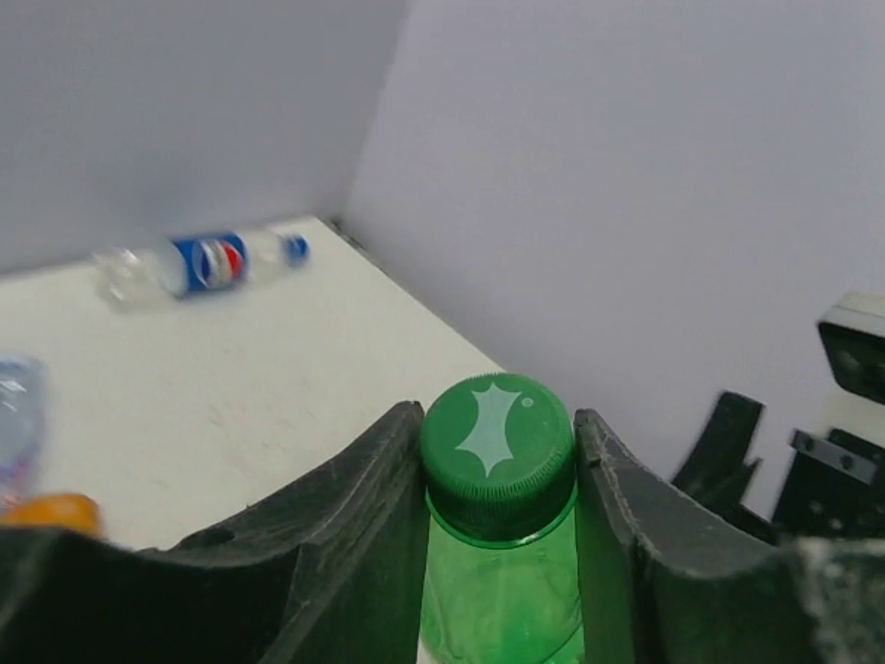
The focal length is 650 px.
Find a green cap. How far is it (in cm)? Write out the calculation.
Pixel: (496, 428)
Edges: (497, 375), (497, 539)
Apparent size = 539 − 375 = 164 px
Actual size ≈ 3.2 cm
Distance from the camera = focal length × actual size / apparent size = 650 × 3.2 / 164 = 12.7 cm
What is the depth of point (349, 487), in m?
0.093
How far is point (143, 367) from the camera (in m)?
0.588
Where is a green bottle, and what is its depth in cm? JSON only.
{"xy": [501, 614], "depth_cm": 13.6}
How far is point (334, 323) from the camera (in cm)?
75.5
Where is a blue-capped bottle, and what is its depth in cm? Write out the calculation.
Pixel: (208, 263)
Edges: (104, 281), (307, 247)
Apparent size = √((307 − 104)² + (281 − 247)²) = 206 px
Actual size ≈ 22.3 cm
Distance from the camera = focal length × actual size / apparent size = 650 × 22.3 / 206 = 70.4 cm
